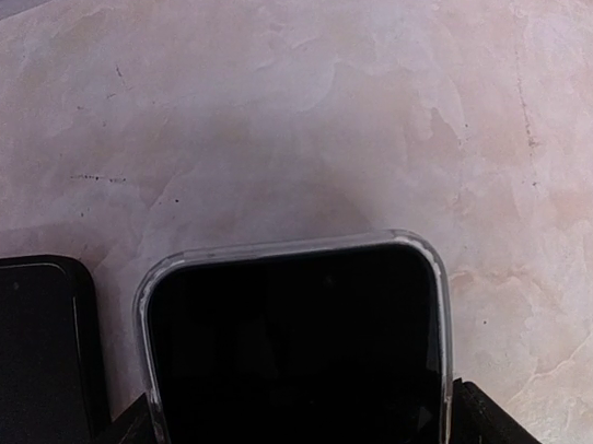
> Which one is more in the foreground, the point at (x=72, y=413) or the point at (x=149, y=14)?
It looks like the point at (x=72, y=413) is nearer.
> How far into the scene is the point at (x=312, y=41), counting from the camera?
Depth: 13 centimeters.
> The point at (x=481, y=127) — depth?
Around 12 centimeters.
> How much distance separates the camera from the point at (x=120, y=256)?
Somewhere near 12 centimeters.
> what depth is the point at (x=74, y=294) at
It's roughly 11 centimeters from the lens.
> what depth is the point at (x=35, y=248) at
12 centimeters.
